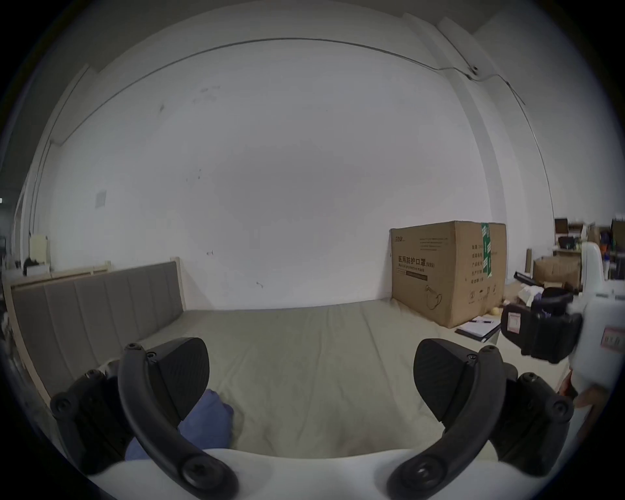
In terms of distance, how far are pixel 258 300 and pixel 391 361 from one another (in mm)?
894

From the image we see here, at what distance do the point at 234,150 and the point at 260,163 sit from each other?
0.225m

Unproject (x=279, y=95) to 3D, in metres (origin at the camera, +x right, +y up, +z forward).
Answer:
(-0.262, 1.233, 1.120)

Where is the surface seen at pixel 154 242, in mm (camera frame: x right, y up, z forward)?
(-1182, 63, 1048)

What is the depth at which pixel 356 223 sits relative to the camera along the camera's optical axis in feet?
4.003

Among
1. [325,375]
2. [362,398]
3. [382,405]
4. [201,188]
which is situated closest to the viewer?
[382,405]

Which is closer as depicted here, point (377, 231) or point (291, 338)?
point (291, 338)

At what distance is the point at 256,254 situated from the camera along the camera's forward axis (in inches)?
45.38

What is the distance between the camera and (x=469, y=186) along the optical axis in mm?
1337

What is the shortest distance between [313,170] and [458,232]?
0.946m

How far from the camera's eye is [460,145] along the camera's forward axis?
1316 mm

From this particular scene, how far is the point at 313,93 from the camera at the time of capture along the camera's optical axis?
1.148m

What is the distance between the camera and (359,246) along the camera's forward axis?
1228 mm

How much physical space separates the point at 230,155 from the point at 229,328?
3.626ft

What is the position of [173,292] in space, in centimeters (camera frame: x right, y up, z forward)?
(-89.4, -26.8, 95.4)

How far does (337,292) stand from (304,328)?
43.8 cm

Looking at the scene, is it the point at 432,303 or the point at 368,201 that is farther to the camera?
the point at 368,201

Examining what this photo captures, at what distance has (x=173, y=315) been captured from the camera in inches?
35.31

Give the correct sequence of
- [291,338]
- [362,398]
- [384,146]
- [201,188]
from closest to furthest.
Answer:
[362,398] < [291,338] < [201,188] < [384,146]

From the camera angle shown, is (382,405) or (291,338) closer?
(382,405)

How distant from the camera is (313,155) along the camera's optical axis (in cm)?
116.9

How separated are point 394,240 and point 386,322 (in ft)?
1.992

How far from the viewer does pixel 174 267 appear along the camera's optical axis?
101.1cm
